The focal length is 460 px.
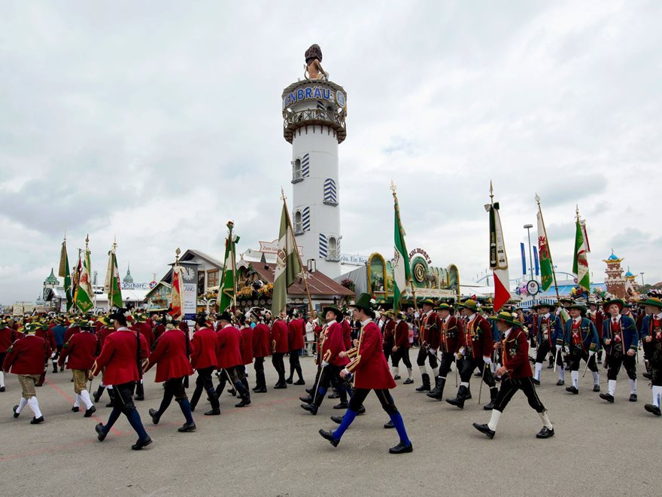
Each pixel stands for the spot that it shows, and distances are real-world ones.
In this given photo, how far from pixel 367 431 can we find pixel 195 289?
22.4 meters

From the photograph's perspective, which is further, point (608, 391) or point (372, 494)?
point (608, 391)

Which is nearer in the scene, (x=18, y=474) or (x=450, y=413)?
(x=18, y=474)

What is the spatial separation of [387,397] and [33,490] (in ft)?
13.3

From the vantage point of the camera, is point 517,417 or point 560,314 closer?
point 517,417

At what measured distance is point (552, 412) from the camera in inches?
310

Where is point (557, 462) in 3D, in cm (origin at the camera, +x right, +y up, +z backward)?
(262, -248, -524)

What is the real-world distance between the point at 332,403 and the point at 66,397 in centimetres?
621

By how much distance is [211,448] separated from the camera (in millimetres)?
6307

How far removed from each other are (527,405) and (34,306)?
6228cm

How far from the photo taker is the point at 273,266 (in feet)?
109

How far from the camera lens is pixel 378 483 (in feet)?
15.9

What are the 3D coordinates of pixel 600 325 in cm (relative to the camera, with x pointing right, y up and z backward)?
(682, -195, -1139)

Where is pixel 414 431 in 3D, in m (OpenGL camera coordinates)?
(1.28, -2.76, -6.91)

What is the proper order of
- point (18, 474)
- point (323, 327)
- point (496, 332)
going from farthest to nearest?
point (496, 332) > point (323, 327) > point (18, 474)

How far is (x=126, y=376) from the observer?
6.47 meters

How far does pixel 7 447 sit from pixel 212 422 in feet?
9.45

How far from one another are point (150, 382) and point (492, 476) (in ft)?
34.4

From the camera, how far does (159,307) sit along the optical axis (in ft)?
115

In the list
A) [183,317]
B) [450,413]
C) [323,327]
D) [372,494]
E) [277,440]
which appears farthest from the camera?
[183,317]

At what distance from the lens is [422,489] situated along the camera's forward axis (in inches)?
183

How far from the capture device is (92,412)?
8.80 meters

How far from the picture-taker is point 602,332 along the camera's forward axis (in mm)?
10726
